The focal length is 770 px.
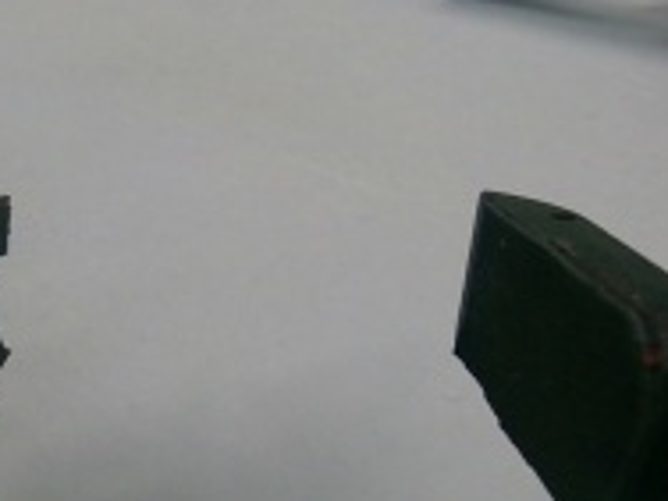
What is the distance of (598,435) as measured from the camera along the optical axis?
8.6 cm

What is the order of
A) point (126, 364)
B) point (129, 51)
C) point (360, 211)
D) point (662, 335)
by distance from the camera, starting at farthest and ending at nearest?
point (129, 51) > point (360, 211) > point (126, 364) > point (662, 335)

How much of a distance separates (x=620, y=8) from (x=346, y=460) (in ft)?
0.852

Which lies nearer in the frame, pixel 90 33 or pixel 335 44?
pixel 90 33

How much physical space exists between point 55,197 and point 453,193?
0.108 m

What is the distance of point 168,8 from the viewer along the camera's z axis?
0.253m

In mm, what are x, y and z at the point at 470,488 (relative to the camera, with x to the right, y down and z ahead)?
(26, 47, 155)

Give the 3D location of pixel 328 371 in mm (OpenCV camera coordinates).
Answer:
(-2, 26, 166)

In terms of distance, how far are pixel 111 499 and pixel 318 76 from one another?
0.157 metres

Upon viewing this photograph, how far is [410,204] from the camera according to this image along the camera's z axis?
0.214 m

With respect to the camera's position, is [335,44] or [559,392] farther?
[335,44]

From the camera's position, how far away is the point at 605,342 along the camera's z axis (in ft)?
0.279

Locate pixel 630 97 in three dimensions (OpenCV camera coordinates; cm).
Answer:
(9.9, -5.2, 29.0)

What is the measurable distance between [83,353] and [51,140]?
6.9 cm

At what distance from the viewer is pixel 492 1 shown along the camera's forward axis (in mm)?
319

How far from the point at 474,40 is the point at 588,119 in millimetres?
49

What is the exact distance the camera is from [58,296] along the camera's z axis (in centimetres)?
15.7

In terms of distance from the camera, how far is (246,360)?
16.1 cm

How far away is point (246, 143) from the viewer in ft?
0.701

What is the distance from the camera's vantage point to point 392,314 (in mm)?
183

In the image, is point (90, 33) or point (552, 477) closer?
point (552, 477)

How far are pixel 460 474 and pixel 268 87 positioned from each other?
5.13 inches

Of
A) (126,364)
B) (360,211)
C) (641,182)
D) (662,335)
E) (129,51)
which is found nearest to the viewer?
(662,335)
